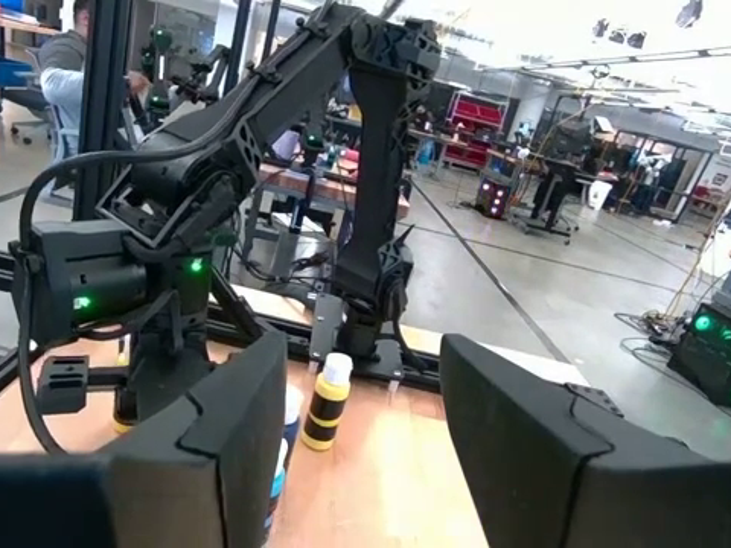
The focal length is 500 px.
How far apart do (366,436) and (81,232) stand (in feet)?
1.21

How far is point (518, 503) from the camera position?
0.249 feet

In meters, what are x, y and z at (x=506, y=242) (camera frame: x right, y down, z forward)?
(1.455, -0.327, 5.297)

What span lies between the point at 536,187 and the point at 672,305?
7.283 ft

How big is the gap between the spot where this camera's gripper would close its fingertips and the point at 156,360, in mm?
300

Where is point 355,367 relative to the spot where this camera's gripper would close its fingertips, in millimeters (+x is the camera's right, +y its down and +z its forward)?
(-15, 103, 530)

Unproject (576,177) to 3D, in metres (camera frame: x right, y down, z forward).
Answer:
(2.339, -1.081, 5.717)

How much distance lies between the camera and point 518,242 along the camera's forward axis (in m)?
5.37

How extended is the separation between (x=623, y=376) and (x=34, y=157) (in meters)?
4.56

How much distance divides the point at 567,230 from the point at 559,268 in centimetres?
126.8

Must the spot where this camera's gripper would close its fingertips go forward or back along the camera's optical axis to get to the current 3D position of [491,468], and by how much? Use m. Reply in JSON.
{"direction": "back", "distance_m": 0.026}

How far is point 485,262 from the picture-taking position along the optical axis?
454.6 centimetres

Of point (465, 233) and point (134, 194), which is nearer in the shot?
point (134, 194)

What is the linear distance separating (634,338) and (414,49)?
3831 mm

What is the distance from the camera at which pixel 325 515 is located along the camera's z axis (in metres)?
0.43

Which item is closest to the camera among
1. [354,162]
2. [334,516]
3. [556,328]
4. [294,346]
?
[334,516]

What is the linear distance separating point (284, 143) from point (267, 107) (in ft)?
5.36

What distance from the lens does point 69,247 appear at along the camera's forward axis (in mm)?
292

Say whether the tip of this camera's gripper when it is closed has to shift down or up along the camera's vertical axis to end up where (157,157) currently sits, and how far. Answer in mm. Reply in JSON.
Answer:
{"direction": "up", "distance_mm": 95}

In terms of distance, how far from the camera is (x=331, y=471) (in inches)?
18.92

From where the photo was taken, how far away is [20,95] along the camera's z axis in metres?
4.18

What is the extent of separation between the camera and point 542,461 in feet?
0.23

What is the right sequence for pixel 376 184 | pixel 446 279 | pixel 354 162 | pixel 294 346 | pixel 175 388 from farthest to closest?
pixel 446 279
pixel 354 162
pixel 294 346
pixel 376 184
pixel 175 388

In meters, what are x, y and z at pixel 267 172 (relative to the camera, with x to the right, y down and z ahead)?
(-0.359, -0.369, 1.775)

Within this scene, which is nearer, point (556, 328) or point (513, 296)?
point (556, 328)

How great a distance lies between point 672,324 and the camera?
3.85m

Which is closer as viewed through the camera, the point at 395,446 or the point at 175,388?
the point at 175,388
